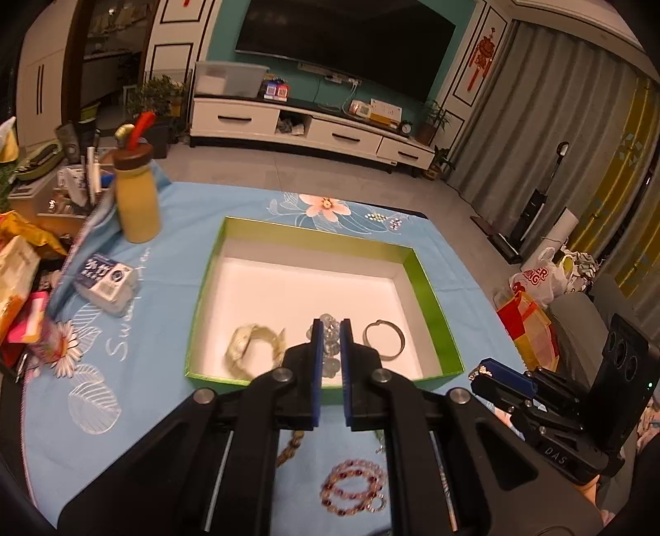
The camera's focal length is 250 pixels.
> Quick check: how far is the surface at (x=220, y=311) from the yellow bottle seen at (x=136, y=194) (meters)? A rough figure will do. Number only.
0.20
> Quick check: how far is the green box seen at (x=425, y=286) from the surface at (x=464, y=286) (meters)? A rough figure will do. Number only.
0.21
> Quick check: how far is the surface at (x=481, y=71) from the surface at (x=186, y=243) (meters)? A rough figure will do. Number only.
2.98
> Quick check: how far is the surface at (x=208, y=224) from the surface at (x=150, y=100) (meters)? A rough figure will do. Number only.
1.67
> Is the yellow bottle seen at (x=136, y=194) in excess of 0.1 meters from the lens? Return a boolean.
true
> Depth comparison between the surface at (x=150, y=100) and the surface at (x=464, y=286): which is farther?
surface at (x=150, y=100)
